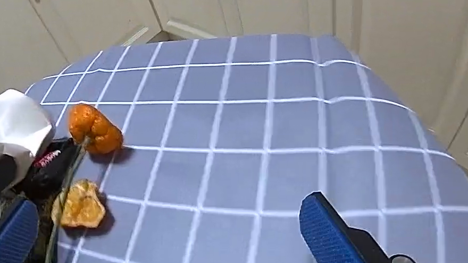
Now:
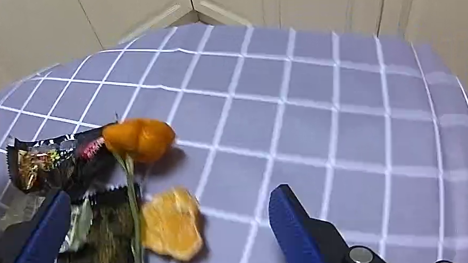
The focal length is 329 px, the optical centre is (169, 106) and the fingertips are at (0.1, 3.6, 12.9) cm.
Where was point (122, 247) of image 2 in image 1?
[42, 227]
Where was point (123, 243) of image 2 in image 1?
[43, 224]
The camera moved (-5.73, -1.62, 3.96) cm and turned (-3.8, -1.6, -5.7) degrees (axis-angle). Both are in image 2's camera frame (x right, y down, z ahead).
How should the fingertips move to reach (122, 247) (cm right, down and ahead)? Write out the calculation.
Same point in image 1: (42, 227)
Lens distortion: too large to triangulate
Estimated depth ≈ 15.3 cm
Right of the camera ≈ -2.3 cm
Down from the camera ≈ 7.1 cm
From the fingertips = (right, down, depth) − fingertips = (-2.3, 7.1, 15.3) − (0.1, 3.6, 12.9) = (-2.4, 3.5, 2.4) cm
Between the fingers? no
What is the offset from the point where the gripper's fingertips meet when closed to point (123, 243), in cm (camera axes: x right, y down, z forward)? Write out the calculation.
Same point in image 1: (43, 224)
Lens distortion: too large to triangulate
Estimated depth ≈ 15.5 cm
Right of the camera ≈ -2.3 cm
Down from the camera ≈ 6.9 cm
From the fingertips = (right, down, depth) − fingertips = (-2.3, 6.9, 15.5) − (0.1, 3.6, 12.9) = (-2.4, 3.3, 2.6) cm
Between the fingers? no
